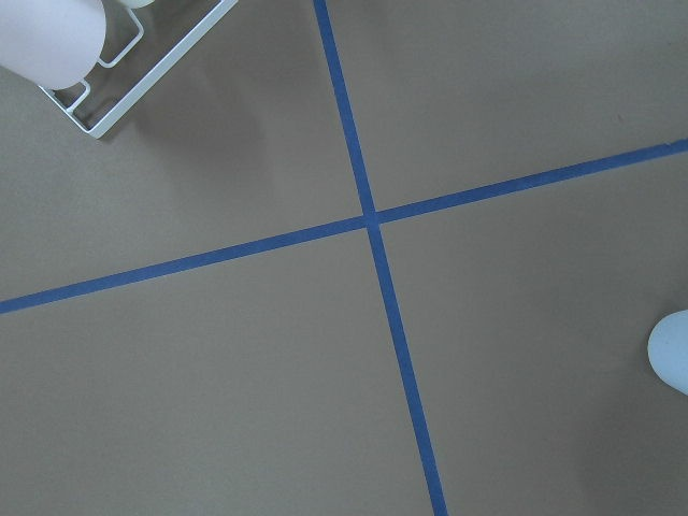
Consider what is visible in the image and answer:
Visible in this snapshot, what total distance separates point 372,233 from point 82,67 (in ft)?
0.75

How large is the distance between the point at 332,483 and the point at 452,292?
17.0 centimetres

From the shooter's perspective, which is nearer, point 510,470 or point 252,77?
point 510,470

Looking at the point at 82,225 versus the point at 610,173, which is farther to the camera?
the point at 82,225

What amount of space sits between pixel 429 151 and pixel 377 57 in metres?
0.09

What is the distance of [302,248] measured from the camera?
39.4cm

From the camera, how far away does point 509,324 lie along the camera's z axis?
1.240 ft

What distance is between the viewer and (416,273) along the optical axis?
38.6 centimetres

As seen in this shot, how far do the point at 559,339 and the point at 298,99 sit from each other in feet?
0.91

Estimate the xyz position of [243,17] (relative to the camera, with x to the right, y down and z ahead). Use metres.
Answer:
(-0.084, -0.202, 0.414)

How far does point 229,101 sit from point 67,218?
0.540 ft

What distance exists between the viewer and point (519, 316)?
37.8cm

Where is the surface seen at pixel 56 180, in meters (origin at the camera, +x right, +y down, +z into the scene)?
(-0.239, -0.067, 0.414)

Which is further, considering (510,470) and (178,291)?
(178,291)

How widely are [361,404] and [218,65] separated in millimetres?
297

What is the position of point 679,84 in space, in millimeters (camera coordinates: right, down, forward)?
(259, -136, 383)

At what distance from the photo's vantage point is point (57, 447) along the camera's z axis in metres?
0.40

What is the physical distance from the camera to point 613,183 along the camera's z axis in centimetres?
38.1

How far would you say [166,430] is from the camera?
0.39 metres

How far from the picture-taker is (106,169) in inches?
16.21

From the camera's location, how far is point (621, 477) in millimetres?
363
